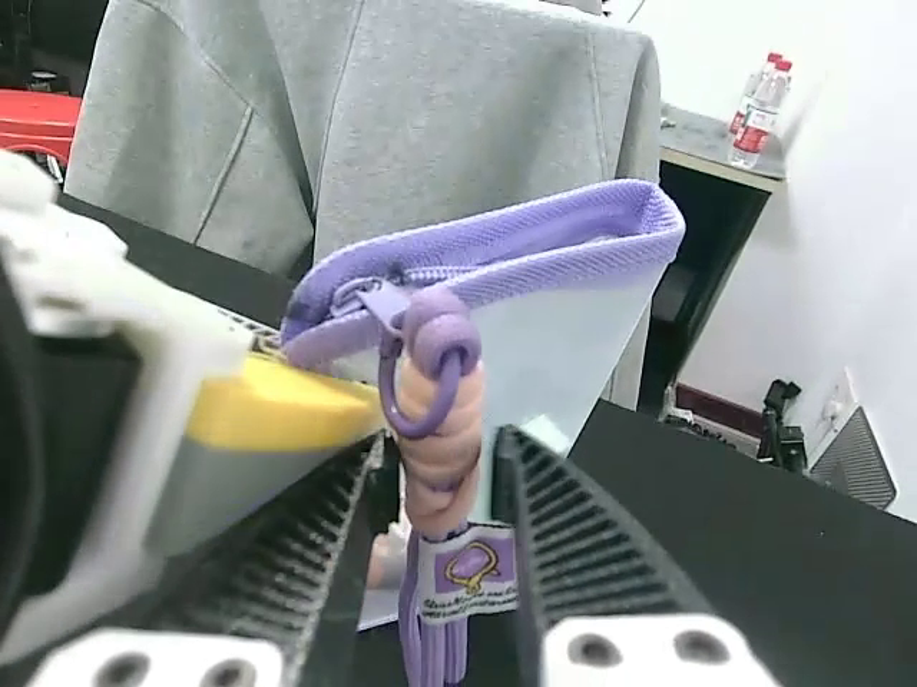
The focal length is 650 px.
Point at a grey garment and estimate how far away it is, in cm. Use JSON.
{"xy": [247, 125], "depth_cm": 60.1}
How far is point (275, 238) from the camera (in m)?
0.64
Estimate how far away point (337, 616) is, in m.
0.09
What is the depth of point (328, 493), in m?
0.11
